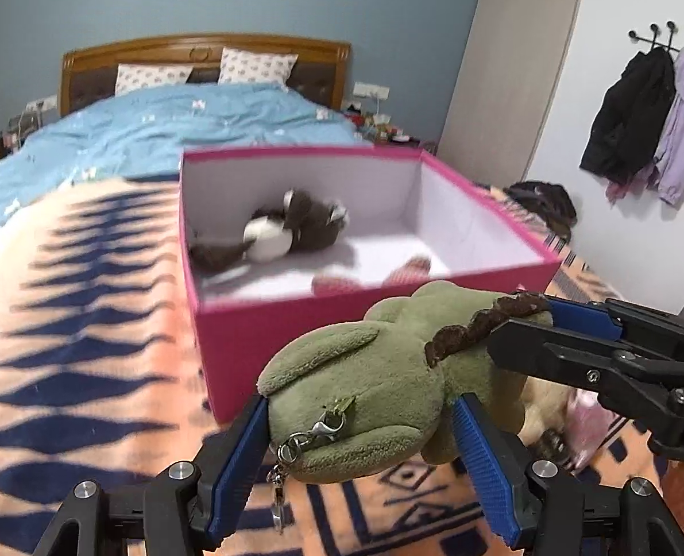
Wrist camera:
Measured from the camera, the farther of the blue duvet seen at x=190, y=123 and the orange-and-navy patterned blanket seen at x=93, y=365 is the blue duvet.
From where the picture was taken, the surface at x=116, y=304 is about 10.9 in away.
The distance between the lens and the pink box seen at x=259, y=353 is 7.2 in.
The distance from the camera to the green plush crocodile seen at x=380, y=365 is 3.9 in.
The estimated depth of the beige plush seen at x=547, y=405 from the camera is 7.9 in.
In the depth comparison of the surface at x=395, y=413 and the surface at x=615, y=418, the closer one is the surface at x=395, y=413.
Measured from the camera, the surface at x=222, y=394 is 7.6 in away.
